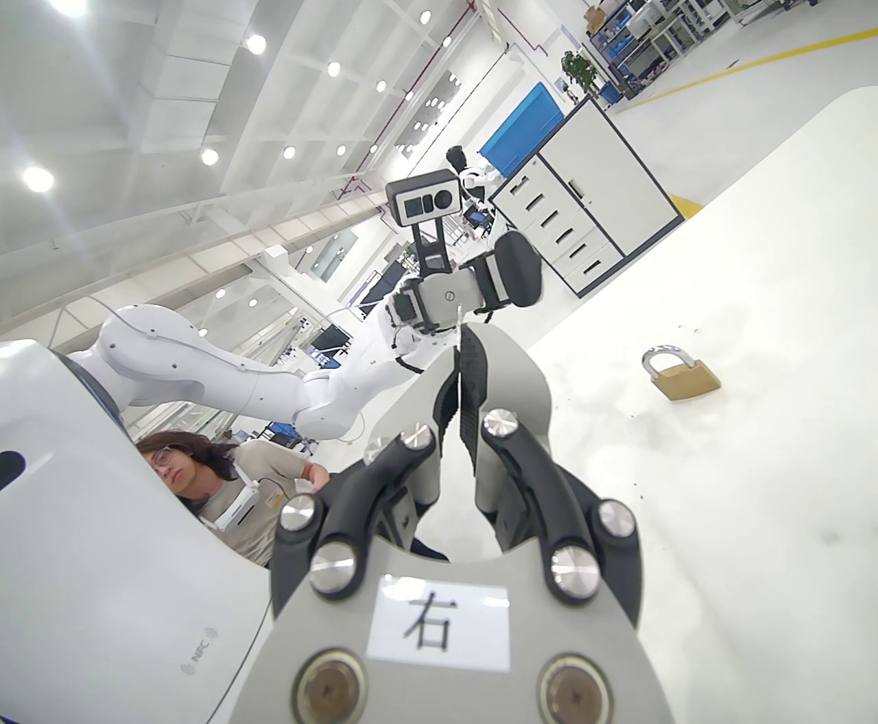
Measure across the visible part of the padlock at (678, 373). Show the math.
Actual size ≈ 4.1 cm
Opposite edges: (661, 391), (693, 358)
Apparent size = √((693 − 661)² + (391 − 358)²) = 46 px
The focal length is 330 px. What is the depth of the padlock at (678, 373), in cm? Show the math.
Depth = focal length × actual size / apparent size = 330 × 4.1 / 46 = 29.4 cm
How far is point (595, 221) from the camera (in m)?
1.84
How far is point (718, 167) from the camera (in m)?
1.79
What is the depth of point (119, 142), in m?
2.65
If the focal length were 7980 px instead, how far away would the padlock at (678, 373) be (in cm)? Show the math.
Depth = focal length × actual size / apparent size = 7980 × 4.1 / 46 = 711.3 cm
